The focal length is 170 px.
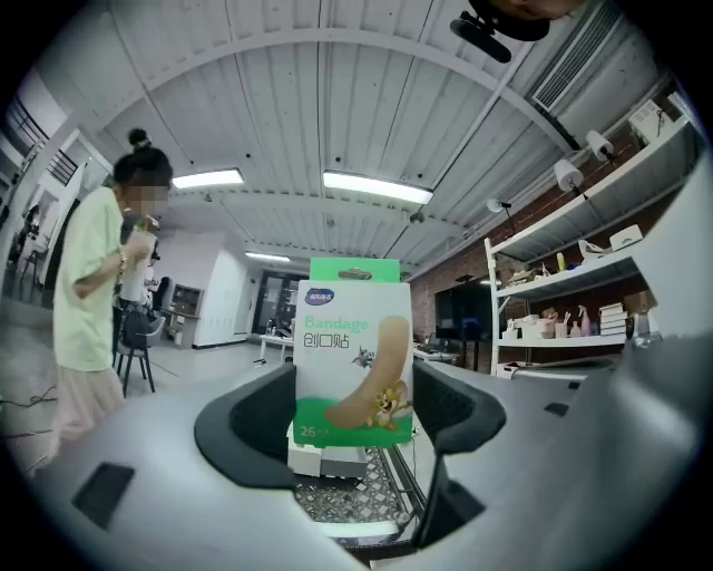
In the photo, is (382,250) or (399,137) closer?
(399,137)

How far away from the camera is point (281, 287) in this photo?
15.354ft

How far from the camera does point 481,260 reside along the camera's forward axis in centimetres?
209.7

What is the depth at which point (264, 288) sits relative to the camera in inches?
181.96

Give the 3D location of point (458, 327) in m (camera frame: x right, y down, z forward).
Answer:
(1.308, 0.544, 1.889)

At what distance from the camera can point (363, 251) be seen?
3.987 m

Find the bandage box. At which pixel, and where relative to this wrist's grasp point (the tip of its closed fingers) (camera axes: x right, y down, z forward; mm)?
(351, 356), offset (-9, -19, -34)

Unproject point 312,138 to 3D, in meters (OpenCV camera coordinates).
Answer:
(-0.443, -1.538, 1.425)

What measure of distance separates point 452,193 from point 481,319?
164.2 centimetres

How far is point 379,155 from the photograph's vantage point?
1.574 meters

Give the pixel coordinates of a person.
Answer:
[94, 290]

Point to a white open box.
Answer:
[324,460]

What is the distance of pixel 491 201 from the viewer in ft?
4.078

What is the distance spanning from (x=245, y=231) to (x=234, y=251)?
0.770 m

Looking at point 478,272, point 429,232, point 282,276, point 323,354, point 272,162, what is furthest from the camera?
point 282,276

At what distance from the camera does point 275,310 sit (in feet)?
14.816

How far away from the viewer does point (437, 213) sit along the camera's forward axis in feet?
7.740

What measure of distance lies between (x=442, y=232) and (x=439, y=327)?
1.518 metres

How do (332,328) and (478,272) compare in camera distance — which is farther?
(478,272)

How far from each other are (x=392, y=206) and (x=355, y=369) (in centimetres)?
266.2
